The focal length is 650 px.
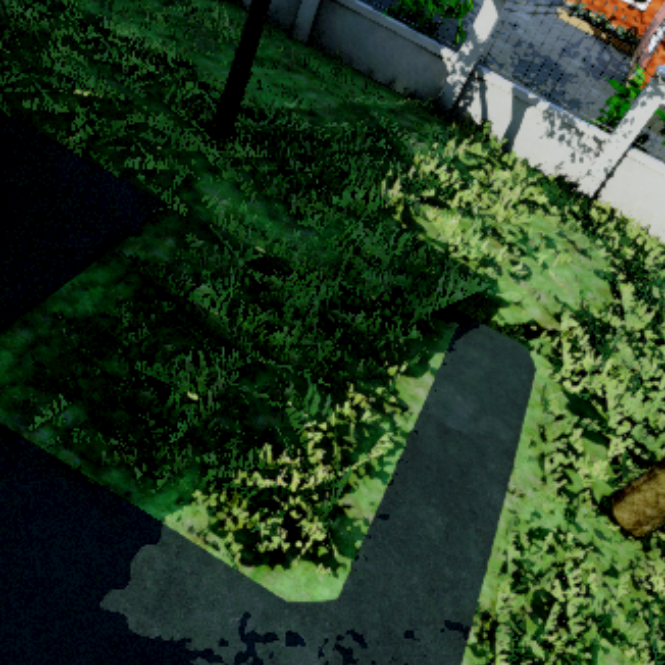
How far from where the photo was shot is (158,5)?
1286 centimetres

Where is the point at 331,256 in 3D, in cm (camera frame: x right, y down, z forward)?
(-4, -101, 920)

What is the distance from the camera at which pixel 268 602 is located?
533 centimetres

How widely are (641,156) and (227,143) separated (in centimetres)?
809

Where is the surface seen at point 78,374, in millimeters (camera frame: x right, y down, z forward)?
(-2490, 423, 6246)

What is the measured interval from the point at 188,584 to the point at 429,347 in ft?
15.4

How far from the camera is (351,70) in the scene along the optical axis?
14147mm

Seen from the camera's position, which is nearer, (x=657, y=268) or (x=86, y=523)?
(x=86, y=523)

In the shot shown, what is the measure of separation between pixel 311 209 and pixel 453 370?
3150 millimetres

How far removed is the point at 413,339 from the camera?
28.5 feet

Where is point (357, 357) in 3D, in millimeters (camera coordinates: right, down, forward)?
(291, 337, 7874)

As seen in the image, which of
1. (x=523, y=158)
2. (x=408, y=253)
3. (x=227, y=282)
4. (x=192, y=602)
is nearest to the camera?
(x=192, y=602)

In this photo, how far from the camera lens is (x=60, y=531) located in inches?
199

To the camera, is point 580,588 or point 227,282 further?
point 227,282

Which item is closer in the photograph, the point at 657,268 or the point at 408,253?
the point at 408,253

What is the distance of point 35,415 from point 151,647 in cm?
237

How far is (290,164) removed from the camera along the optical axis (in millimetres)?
10350

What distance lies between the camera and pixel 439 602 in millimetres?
5963

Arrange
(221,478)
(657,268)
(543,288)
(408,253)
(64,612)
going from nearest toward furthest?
(64,612) < (221,478) < (408,253) < (543,288) < (657,268)

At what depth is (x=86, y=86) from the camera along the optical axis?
9850mm

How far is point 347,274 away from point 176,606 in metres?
5.21

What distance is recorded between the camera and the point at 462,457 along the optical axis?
24.4 ft

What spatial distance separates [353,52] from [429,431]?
9521 millimetres
